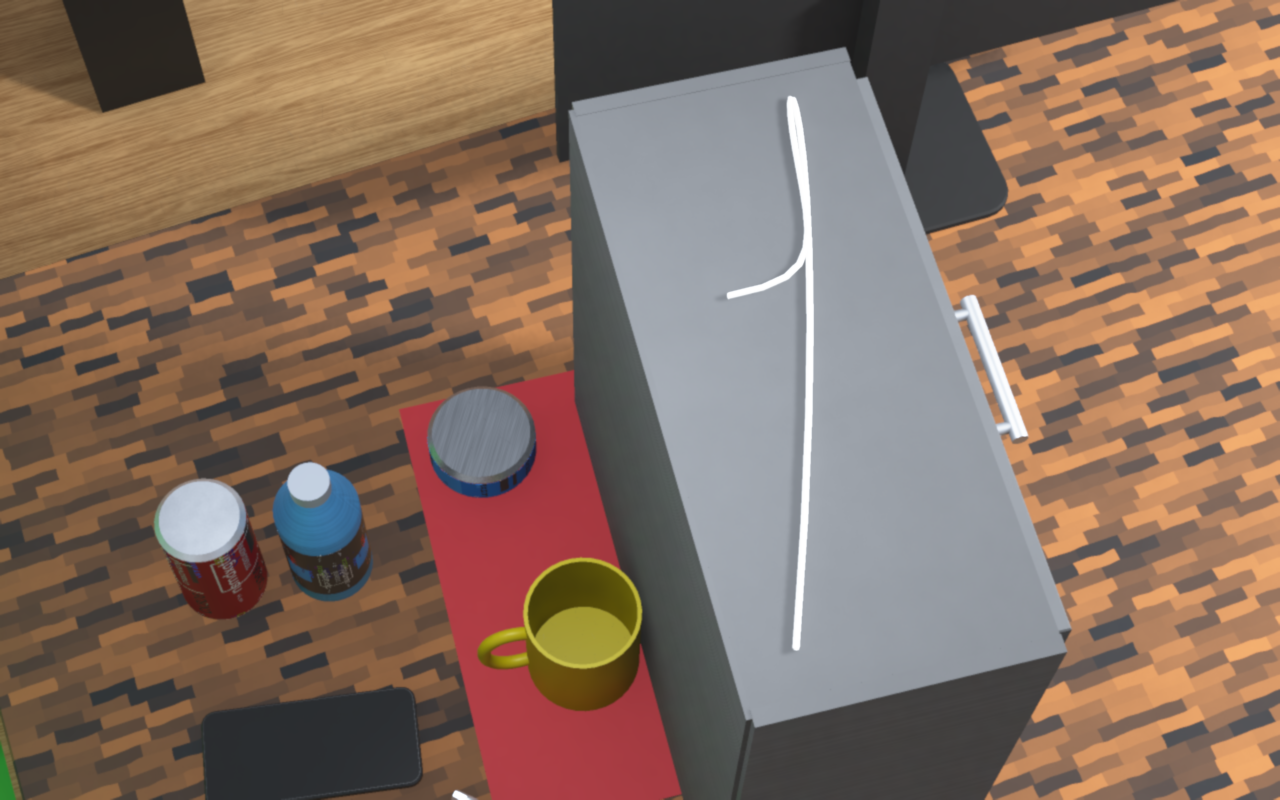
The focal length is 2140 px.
Looking at this photo, what's the depth of the phone @ [313, 747] (metres)? Answer: around 1.58 m
How far does the bottle @ [323, 533] lie from the point of view of this shot (metres)? Answer: around 1.55 m
depth of the can @ [211, 548]
(in metres) Answer: around 1.53 m
If you stretched a string from the bottle @ [323, 533] straight to the spot at pixel [973, 368], how long would it be (metres)? Answer: around 0.51 m
Guess how far the spot at pixel [107, 30] is from the lens. (in metres) Answer: around 2.75 m
